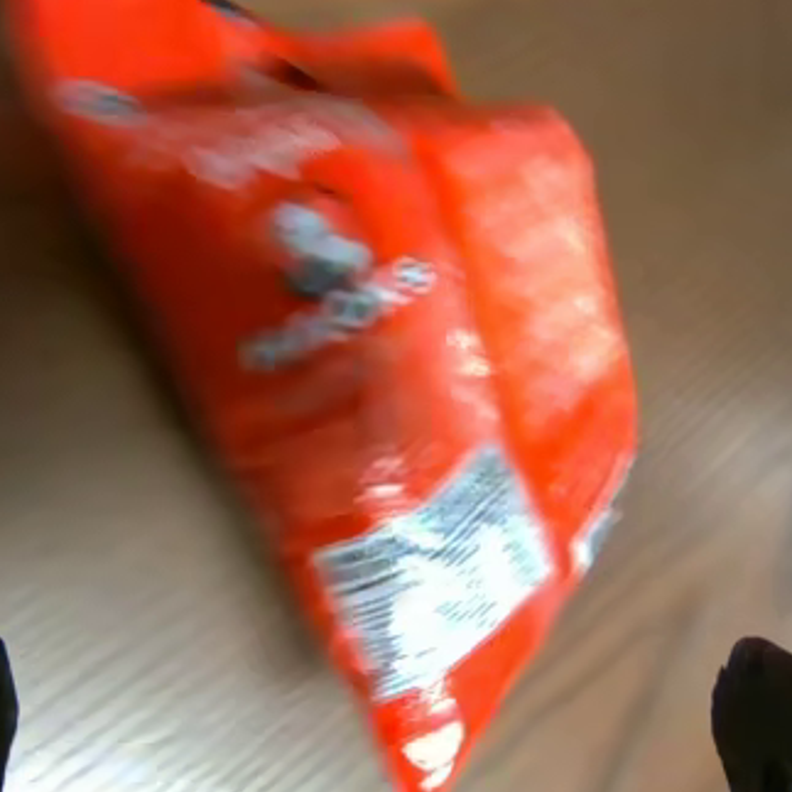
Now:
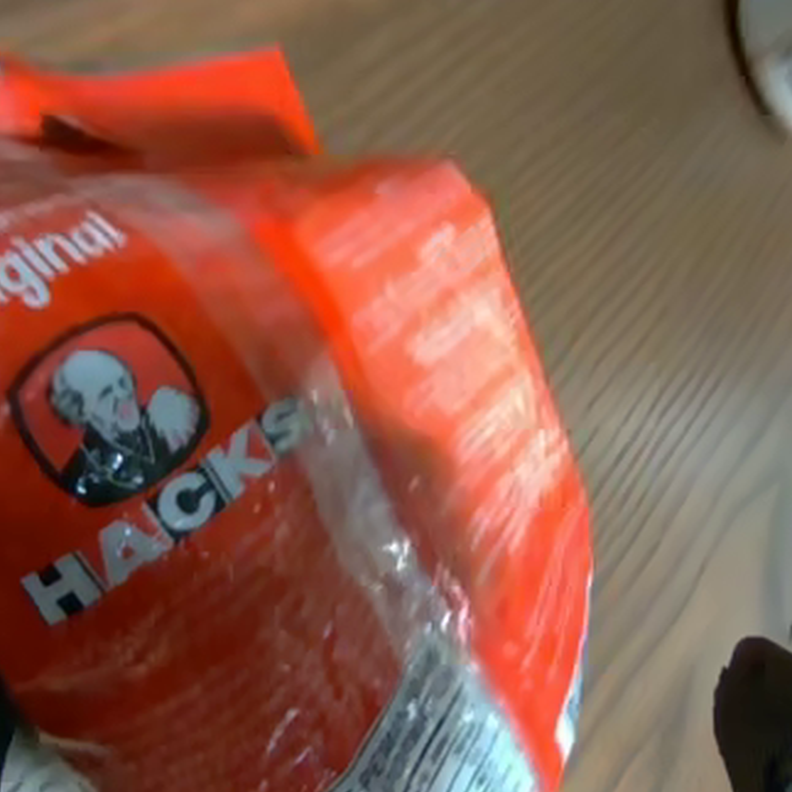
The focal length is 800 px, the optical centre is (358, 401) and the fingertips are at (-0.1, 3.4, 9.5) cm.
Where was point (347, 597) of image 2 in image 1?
[440, 396]
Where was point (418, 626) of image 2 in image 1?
[485, 431]
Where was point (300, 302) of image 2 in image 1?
[436, 197]
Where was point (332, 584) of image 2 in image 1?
[431, 385]
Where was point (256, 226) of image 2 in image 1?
[413, 142]
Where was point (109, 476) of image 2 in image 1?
[302, 284]
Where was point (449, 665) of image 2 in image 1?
[503, 467]
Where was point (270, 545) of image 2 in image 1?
[396, 349]
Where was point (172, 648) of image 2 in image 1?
[323, 402]
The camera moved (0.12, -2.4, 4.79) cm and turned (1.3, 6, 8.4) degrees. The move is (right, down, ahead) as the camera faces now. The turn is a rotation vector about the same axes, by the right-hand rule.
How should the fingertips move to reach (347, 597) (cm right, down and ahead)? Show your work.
In image 1: (440, 396)
Lens distortion: small
Corrected for the turn = (440, 396) rotated by (-1.3, -6, -8.4) degrees = (356, 408)
Disparity in y = 408 − 597 = -189 px
Pixels from centre = 408 − 401 = 7 px
Depth = (focal length × move down − pixels from centre × move ahead) ÷ disparity = (800 × (-2.4) − 7 × 4.79) ÷ (-189) = (-1920 − 33.53) ÷ (-189) = -1953.53 ÷ (-189) = 10.3 cm
Right of the camera = (x − centre x) × depth ÷ focal length = (347 − 358) × 10.3 ÷ 800 = -0.1 cm
Down from the camera = (y − centre y) × depth ÷ focal length = (597 − 401) × 10.3 ÷ 800 = 2.5 cm
From the fingertips = (right, down, depth) − fingertips = (-0.1, 2.5, 10.3) − (-0.1, 3.4, 9.5) = (0.0, -0.9, 0.8) cm
Between the fingers? maybe
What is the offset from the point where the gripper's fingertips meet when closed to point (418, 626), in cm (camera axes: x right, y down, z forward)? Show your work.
In image 1: (485, 431)
Lens distortion: small
Corrected for the turn = (485, 431) rotated by (-1.3, -6, -8.4) degrees = (405, 436)
Disparity in y = 436 − 626 = -190 px
Pixels from centre = 436 − 401 = 35 px
Depth = (focal length × move down − pixels from centre × move ahead) ÷ disparity = (800 × (-2.4) − 35 × 4.79) ÷ (-190) = (-1920 − 167.65) ÷ (-190) = -2087.65 ÷ (-190) = 11.0 cm
Right of the camera = (x − centre x) × depth ÷ focal length = (418 − 358) × 11.0 ÷ 800 = 0.8 cm
Down from the camera = (y − centre y) × depth ÷ focal length = (626 − 401) × 11.0 ÷ 800 = 3.1 cm
From the fingertips = (right, down, depth) − fingertips = (0.8, 3.1, 11.0) − (-0.1, 3.4, 9.5) = (0.9, -0.3, 1.5) cm
Between the fingers? maybe
